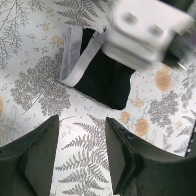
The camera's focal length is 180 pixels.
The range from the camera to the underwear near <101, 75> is 28.3 cm.
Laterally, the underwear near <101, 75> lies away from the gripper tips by 2.8 cm right.
